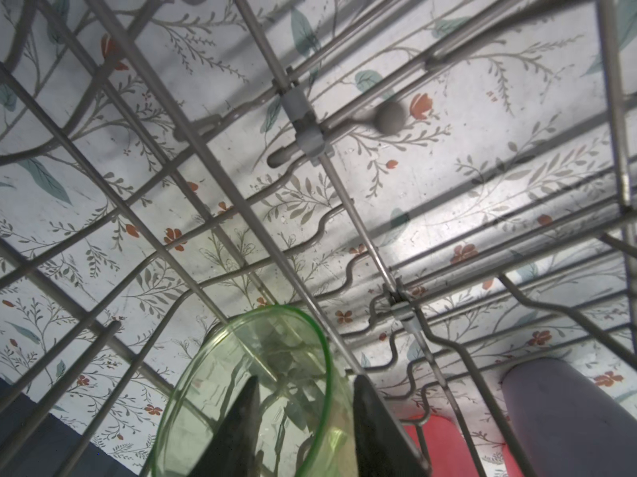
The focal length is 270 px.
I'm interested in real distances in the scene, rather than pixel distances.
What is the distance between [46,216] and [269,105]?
0.179 m

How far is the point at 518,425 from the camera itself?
199 millimetres

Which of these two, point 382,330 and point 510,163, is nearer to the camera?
point 510,163

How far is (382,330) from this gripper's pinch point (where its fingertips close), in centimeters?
13.0

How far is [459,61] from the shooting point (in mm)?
134

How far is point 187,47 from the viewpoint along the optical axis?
0.441ft

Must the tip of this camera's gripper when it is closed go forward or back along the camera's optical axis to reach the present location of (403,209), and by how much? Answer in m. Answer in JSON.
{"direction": "forward", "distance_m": 0.073}

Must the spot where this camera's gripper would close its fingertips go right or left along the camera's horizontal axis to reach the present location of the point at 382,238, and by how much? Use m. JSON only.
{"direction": "right", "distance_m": 0.046}

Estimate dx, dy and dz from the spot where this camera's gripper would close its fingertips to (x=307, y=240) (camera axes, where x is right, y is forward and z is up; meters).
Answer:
(-0.003, 0.085, 0.049)

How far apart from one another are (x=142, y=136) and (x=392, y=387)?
0.266m

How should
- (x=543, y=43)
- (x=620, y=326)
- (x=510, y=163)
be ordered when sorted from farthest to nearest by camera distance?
(x=620, y=326)
(x=510, y=163)
(x=543, y=43)

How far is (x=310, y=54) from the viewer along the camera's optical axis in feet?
0.439

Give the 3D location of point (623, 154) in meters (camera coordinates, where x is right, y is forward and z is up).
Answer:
(0.162, 0.150, 0.042)

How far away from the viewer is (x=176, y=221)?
0.178 m

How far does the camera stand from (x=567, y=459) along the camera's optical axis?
0.160m

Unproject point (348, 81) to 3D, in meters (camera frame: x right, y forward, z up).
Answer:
(0.015, 0.139, 0.076)

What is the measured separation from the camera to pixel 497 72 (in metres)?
0.136

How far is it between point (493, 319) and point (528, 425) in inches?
2.61

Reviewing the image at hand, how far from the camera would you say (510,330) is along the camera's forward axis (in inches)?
8.15

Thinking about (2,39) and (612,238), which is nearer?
(2,39)

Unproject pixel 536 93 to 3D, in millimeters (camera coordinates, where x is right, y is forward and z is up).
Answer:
(109, 139, 68)

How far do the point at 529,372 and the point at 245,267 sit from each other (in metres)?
0.227

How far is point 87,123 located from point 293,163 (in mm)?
125

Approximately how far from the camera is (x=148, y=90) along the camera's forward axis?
0.471 ft

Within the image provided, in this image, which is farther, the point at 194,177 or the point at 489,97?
the point at 194,177

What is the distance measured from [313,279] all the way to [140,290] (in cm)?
13.9

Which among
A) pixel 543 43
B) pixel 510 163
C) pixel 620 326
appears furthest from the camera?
pixel 620 326
